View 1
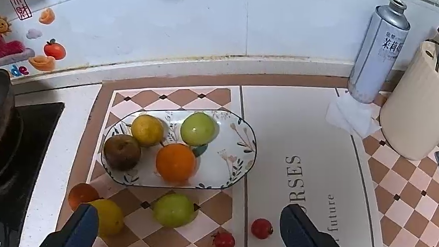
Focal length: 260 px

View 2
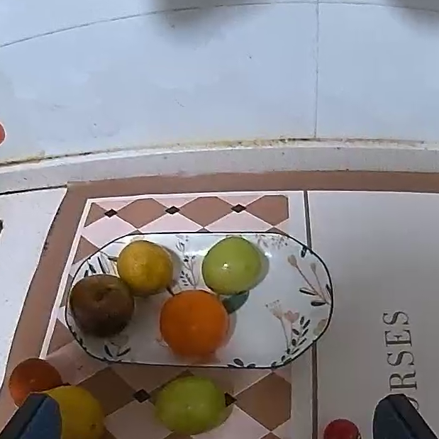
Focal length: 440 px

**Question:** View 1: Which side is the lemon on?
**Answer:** left

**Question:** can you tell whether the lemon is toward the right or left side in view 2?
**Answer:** left

